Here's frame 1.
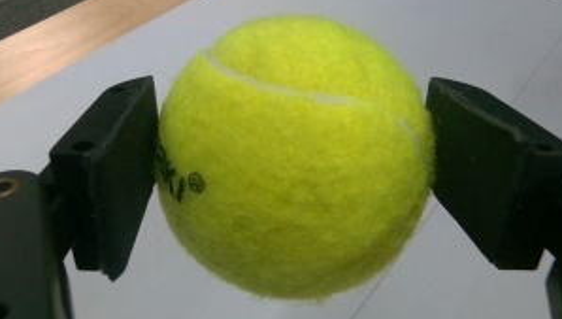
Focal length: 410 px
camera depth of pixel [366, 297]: 10.0 inches
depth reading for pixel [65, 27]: 15.9 inches
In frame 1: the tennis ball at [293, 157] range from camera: 2.6 inches
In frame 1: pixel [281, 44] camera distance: 2.9 inches
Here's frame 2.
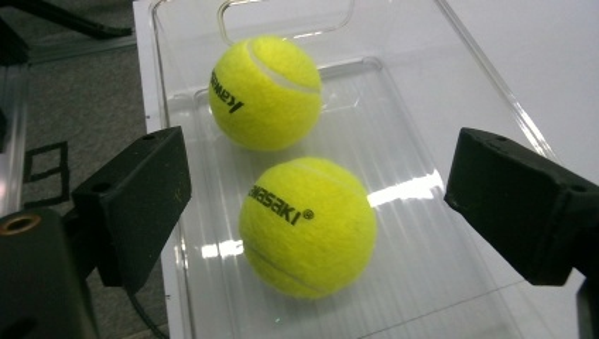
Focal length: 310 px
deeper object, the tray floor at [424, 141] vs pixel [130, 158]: the tray floor at [424, 141]
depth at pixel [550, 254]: 2.6 inches
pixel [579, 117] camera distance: 9.1 inches
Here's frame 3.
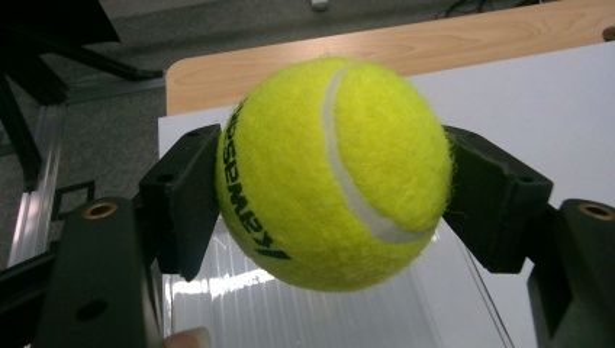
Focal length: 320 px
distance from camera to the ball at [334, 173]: 2.3 inches
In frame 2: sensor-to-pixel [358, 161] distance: 8.0 inches
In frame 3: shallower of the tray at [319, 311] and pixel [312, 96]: pixel [312, 96]
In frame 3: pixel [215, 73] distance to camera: 14.1 inches
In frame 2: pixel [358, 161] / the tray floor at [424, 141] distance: 2.0 inches
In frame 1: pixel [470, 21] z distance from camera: 16.7 inches
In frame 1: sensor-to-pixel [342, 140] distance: 2.6 inches
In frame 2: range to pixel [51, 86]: 40.3 inches
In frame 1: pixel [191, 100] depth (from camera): 2.9 inches
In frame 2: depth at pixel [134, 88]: 40.7 inches
